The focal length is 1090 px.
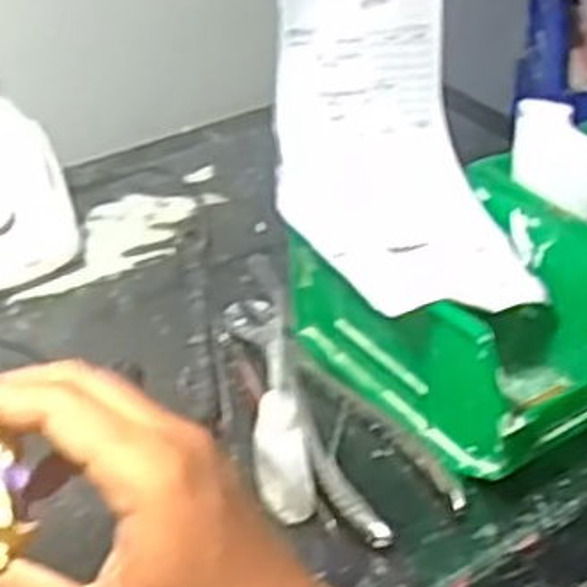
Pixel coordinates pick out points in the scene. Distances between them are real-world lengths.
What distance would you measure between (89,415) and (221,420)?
0.17 m

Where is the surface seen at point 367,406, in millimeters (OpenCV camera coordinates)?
(37, 56, 545)

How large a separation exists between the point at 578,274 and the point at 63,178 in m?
0.31

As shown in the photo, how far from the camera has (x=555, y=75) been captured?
864 millimetres

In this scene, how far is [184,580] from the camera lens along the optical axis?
0.37 m

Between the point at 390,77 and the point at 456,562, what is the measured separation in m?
0.24

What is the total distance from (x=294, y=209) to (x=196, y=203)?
0.682 feet

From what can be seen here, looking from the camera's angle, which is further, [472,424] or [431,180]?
[431,180]

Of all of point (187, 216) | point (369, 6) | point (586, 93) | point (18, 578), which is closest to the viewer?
point (18, 578)

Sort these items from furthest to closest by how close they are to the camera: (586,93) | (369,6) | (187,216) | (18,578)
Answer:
(586,93) → (187,216) → (369,6) → (18,578)

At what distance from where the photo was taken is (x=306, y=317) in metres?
0.60

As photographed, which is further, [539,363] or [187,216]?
[187,216]

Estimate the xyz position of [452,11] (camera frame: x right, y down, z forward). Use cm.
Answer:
(14.3, -25.3, 97.0)

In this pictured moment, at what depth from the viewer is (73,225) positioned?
26.23 inches

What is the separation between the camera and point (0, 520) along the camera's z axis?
0.39 metres

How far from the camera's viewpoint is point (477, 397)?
48.6cm

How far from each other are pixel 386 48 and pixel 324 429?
0.635 ft

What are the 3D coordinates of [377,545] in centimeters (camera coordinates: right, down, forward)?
(3.7, 11.1, 48.3)

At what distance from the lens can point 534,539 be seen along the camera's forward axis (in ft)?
1.60

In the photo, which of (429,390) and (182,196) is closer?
(429,390)

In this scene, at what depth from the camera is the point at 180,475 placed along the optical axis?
0.37 m

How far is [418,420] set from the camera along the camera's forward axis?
53.6 cm

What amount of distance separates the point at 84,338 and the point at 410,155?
0.21m
